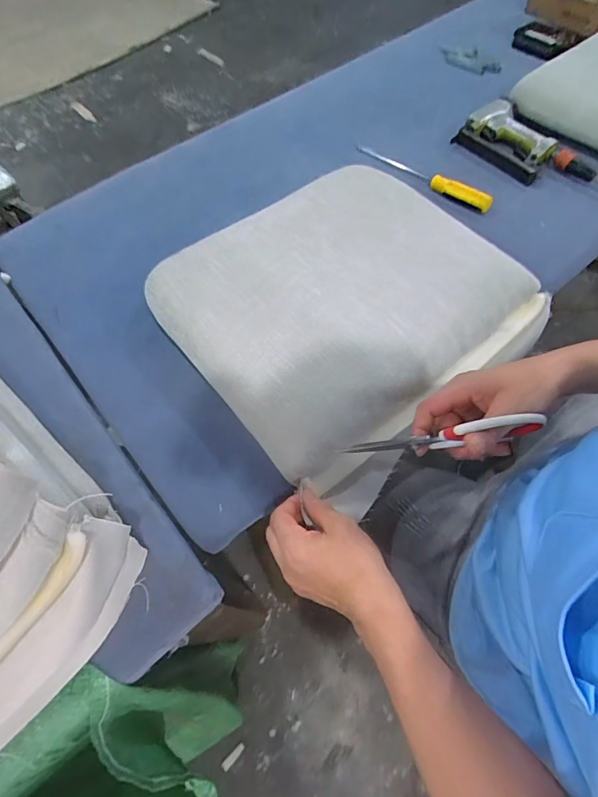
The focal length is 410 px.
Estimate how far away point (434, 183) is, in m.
0.737
